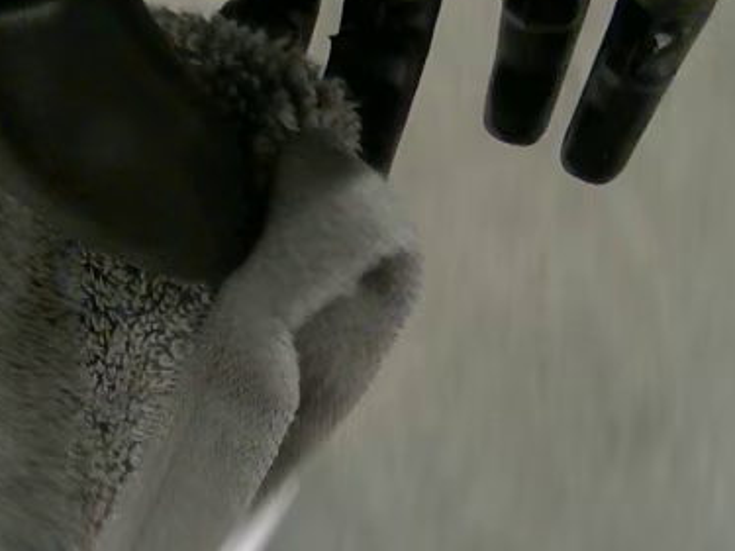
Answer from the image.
Input: Estimate the real-world distance between the point at (422, 114) and the point at (485, 191). Measure in millimeters.
Output: 75 millimetres
Input: distance camera the point at (538, 373)
Measure in millimeters.
Output: 624 millimetres
Input: Camera-to-point at (422, 114) range? Measure in millimeters.
Output: 602 millimetres
Input: How far away does the point at (398, 536) sit from the point where this was shot? Measure in millimeters.
Output: 672 millimetres
Input: Estimate the distance from the camera to the point at (479, 455). Measure in millimeters.
Output: 645 millimetres
Input: If you stretched a string from the point at (510, 493) straight to the point at (398, 536), how long would it be? Measure in millimeters.
Output: 106 millimetres
Input: Report the depth value at the point at (510, 493). Measure in millimeters.
Output: 646 millimetres
